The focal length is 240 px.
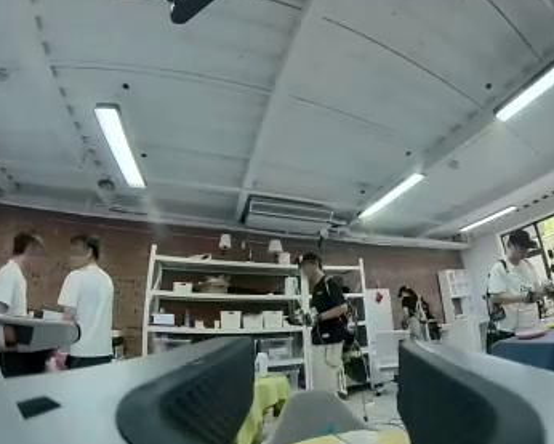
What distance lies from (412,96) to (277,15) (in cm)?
136.9

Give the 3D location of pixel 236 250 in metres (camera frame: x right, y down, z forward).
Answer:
(-0.684, 0.477, 4.075)

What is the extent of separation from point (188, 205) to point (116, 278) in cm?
161.5

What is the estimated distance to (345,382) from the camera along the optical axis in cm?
276.8

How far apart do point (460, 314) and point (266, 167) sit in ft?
18.333

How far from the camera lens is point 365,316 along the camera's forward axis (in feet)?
11.272

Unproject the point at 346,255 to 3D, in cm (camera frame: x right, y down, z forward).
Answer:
(133.9, 66.1, 454.4)

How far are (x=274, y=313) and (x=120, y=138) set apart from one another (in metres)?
2.651

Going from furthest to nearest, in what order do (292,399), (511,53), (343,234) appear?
1. (343,234)
2. (511,53)
3. (292,399)

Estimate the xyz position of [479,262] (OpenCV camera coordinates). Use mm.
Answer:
(4985, 1032, 4703)

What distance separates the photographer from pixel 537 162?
2.352 metres

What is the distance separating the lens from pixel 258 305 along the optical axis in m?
3.744

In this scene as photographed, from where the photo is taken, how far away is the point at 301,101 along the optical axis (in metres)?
2.078

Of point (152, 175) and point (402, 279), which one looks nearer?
point (152, 175)

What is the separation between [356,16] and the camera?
4.273 feet

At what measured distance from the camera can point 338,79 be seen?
182.0 centimetres

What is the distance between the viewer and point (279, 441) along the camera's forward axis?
2.688 feet

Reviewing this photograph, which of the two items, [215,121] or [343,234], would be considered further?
[343,234]

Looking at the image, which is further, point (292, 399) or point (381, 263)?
point (381, 263)

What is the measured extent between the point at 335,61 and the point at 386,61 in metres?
0.416

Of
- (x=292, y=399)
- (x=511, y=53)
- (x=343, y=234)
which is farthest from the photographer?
(x=343, y=234)

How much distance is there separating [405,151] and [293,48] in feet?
6.218

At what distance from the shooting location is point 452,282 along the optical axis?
466.8 centimetres
